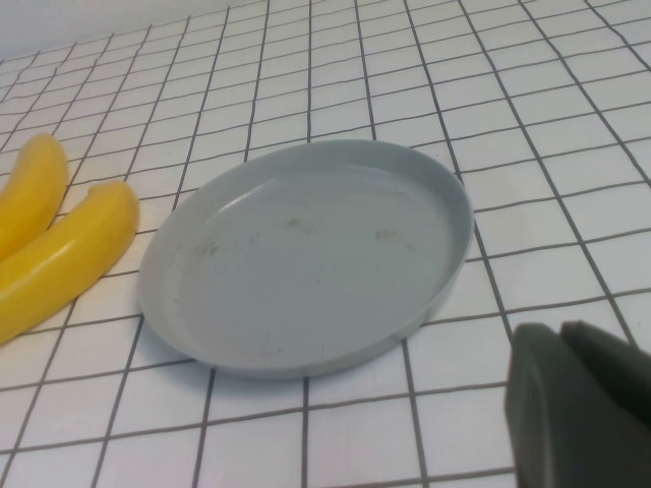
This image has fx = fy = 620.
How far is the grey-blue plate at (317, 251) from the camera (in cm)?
33.5
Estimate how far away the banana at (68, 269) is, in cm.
37.2
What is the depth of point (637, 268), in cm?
30.2
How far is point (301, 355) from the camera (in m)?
0.306
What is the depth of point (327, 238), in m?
0.368
